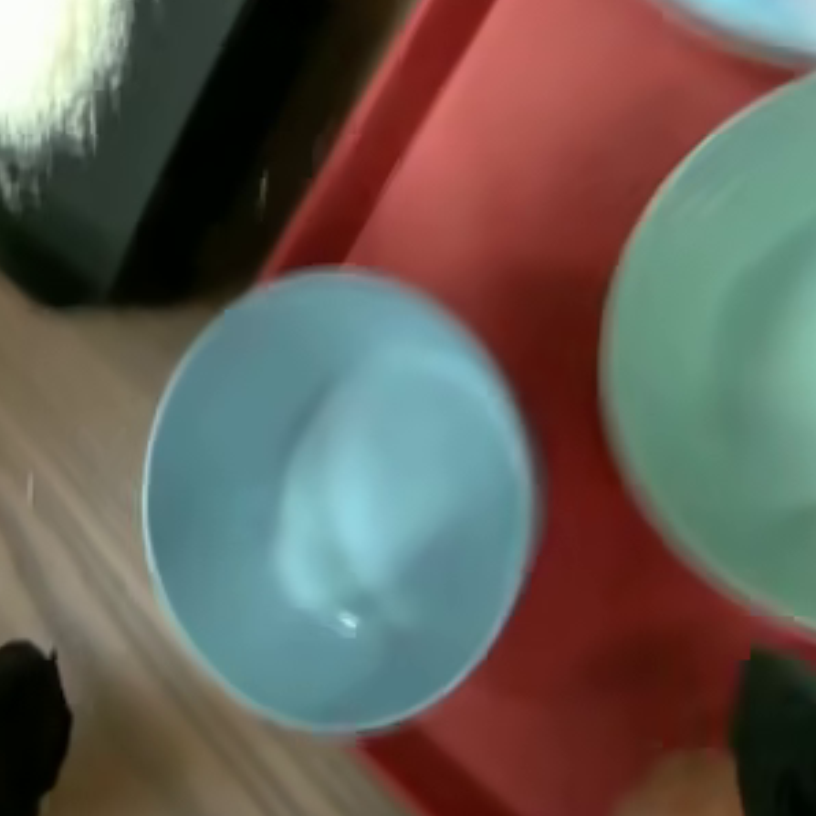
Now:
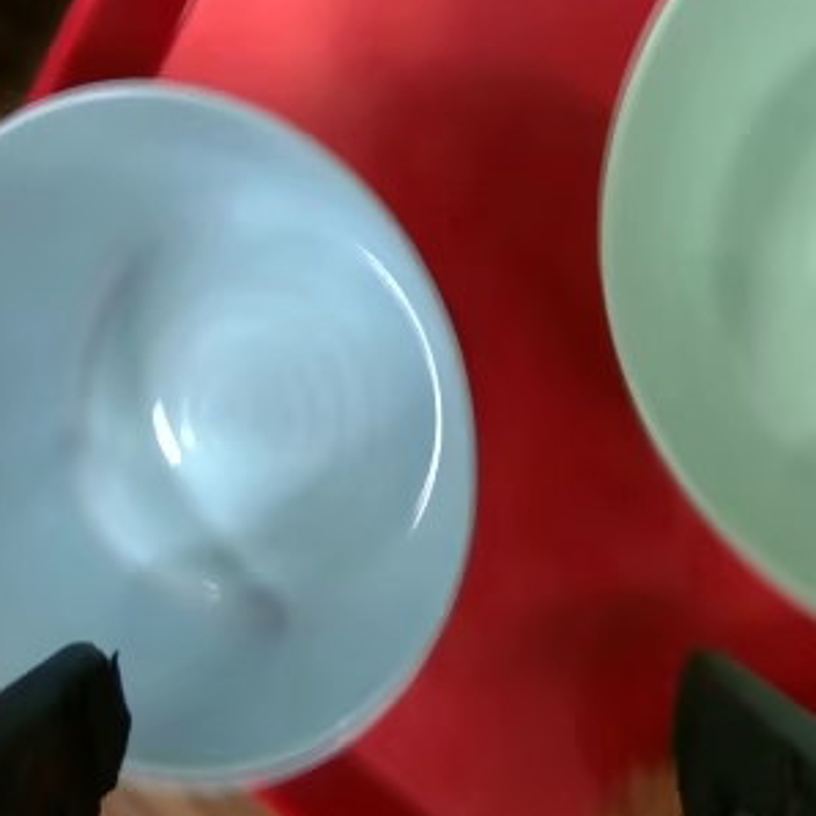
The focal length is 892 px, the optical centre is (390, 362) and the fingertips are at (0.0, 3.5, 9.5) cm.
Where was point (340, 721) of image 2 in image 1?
[415, 707]
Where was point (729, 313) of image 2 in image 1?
[719, 421]
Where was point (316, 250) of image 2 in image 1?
[440, 383]
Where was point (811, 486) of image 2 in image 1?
[794, 541]
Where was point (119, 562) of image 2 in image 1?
[294, 605]
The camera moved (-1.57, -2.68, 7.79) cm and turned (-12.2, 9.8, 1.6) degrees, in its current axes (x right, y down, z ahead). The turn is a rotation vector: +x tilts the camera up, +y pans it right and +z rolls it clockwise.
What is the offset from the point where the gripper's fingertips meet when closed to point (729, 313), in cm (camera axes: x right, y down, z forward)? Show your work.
Same point in image 1: (719, 421)
Lens distortion: small
Without the rotation = (719, 421) rotated by (12.2, -9.8, -1.6) degrees = (555, 224)
Disparity in x = 555 - 729 = -174 px
Pixels from centre = 555 - 390 = 165 px
Depth = (focal length * move right - pixels from centre * move ahead) / disparity = (892 * (-1.57) - 165 * 7.79) / (-174) = (-1400.44 - 1285.35) / (-174) = -2685.79 / (-174) = 15.4 cm
Right of the camera = (x - centre x) * depth / focal length = (729 - 390) * 15.4 / 892 = 5.9 cm
Down from the camera = (y - centre y) * depth / focal length = (313 - 362) * 15.4 / 892 = -0.8 cm
Offset = (right, down, depth) - fingertips = (5.9, -0.8, 15.4) - (0.0, 3.5, 9.5) = (5.9, -4.3, 5.9) cm
Between the fingers? no
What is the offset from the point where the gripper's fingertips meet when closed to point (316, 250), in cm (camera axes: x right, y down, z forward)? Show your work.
Same point in image 1: (440, 383)
Lens distortion: small
Without the rotation = (440, 383) rotated by (12.2, -9.8, -1.6) degrees = (284, 191)
Disparity in y = 191 - 250 = -59 px
Pixels from centre = 191 - 362 = -171 px
Depth = (focal length * move down - pixels from centre * move ahead) / disparity = (892 * (-2.68) - (-171) * 7.79) / (-59) = (-2390.56 - (-1332.09)) / (-59) = -1058.47 / (-59) = 17.9 cm
Right of the camera = (x - centre x) * depth / focal length = (316 - 390) * 17.9 / 892 = -1.5 cm
Down from the camera = (y - centre y) * depth / focal length = (250 - 362) * 17.9 / 892 = -2.2 cm
Offset = (right, down, depth) - fingertips = (-1.5, -2.2, 17.9) - (0.0, 3.5, 9.5) = (-1.5, -5.7, 8.4) cm
Between the fingers? no
